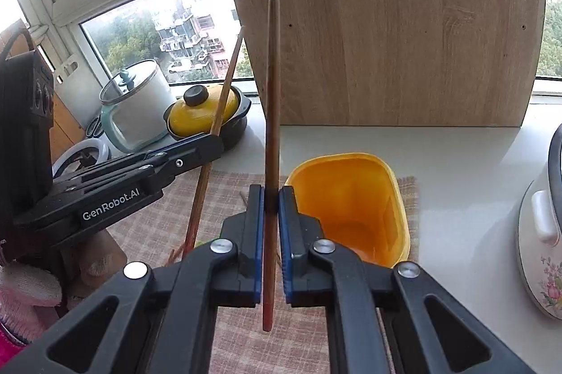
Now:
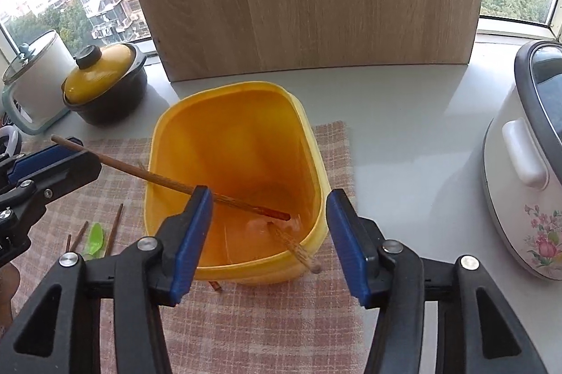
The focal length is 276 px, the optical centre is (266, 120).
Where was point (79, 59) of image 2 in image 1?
[187, 97]
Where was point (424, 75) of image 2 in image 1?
[483, 138]
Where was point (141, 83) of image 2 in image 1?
[243, 124]
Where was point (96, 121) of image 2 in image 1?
hidden
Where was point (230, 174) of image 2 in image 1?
[327, 214]
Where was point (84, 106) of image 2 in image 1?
hidden
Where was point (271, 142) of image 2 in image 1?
[364, 194]
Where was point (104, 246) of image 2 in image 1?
hidden
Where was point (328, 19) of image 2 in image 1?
[409, 87]
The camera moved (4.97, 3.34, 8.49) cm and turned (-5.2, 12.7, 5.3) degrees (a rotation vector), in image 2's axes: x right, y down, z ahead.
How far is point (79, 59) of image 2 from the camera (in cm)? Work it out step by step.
Match in image 1: (187, 97)
Lens distortion: too large to triangulate
Depth ≈ 37.9 cm
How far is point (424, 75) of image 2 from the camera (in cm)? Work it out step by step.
Match in image 1: (483, 138)
Lens distortion: too large to triangulate
Depth ≈ 39.6 cm
